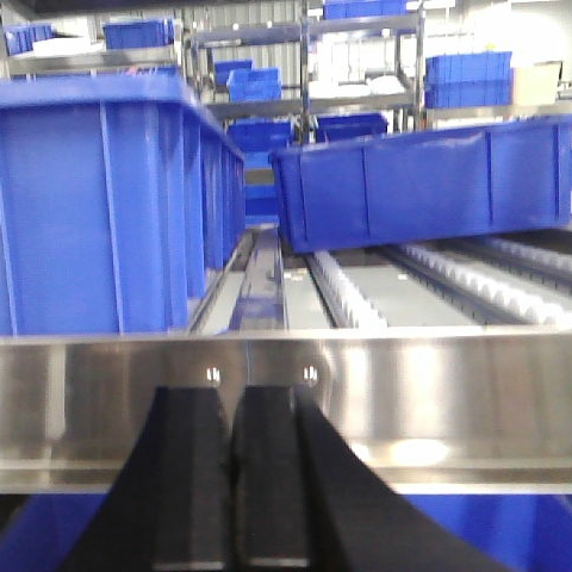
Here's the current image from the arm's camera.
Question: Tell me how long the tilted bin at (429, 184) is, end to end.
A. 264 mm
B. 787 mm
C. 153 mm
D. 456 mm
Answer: D

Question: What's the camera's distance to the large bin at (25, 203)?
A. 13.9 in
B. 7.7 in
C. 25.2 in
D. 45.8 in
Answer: A

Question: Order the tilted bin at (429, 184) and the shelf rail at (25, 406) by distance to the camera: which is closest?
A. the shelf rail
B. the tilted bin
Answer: A

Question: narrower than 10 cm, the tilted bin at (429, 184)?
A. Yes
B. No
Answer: B

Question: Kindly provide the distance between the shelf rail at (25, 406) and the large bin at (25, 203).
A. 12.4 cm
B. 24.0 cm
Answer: A

